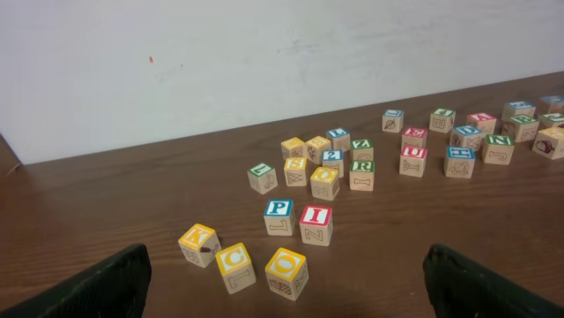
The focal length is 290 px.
Along where the gripper points, the separation between its tips and the yellow block seen at (x=232, y=257) is 13.8 centimetres.
The gripper is lined up with the cube seen at (x=286, y=266) once it moves 0.3 centimetres right and 13.1 centimetres down.
In the pointing direction, the distance still to close between the jaws and the cube seen at (x=286, y=266) is 12.2 centimetres.
Measured against the claw, the yellow block seen at (x=232, y=257) lies left.
